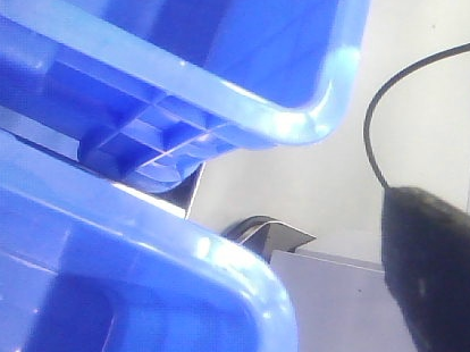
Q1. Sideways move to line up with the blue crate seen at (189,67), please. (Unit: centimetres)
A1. right by 0.7 cm

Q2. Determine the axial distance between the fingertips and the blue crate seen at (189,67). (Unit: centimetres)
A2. roughly 9.4 cm

